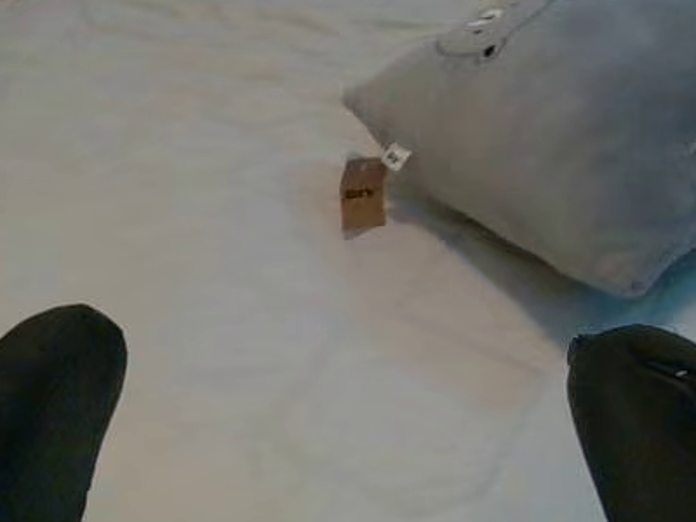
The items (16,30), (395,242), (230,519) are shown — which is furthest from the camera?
(16,30)

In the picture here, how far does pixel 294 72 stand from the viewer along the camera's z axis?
717 millimetres

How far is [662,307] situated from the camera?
1.346 feet

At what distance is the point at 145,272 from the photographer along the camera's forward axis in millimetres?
466

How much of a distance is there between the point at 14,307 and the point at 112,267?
68 mm

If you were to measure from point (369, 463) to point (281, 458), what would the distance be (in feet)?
0.14

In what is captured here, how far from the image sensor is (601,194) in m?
0.35

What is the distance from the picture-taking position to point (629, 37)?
1.217ft

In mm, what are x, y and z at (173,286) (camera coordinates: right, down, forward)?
(-113, 17, 453)

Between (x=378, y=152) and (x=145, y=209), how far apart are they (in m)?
0.19

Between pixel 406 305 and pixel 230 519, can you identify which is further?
pixel 406 305

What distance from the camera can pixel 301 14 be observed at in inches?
33.30

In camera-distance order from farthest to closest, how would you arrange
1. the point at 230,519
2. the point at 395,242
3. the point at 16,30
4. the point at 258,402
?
the point at 16,30 > the point at 395,242 > the point at 258,402 > the point at 230,519

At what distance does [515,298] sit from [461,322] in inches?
1.49

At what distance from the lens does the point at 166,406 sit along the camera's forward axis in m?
0.37

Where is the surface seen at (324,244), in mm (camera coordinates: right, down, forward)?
(-16, -10, 478)

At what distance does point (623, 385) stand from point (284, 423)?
28.5cm

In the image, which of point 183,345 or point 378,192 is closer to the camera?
point 183,345

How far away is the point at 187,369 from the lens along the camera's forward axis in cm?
39.1

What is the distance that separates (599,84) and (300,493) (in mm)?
245

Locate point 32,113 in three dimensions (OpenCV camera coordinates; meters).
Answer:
(-0.311, -0.145, 0.687)

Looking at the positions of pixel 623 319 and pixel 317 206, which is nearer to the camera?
pixel 623 319

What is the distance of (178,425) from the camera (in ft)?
1.18
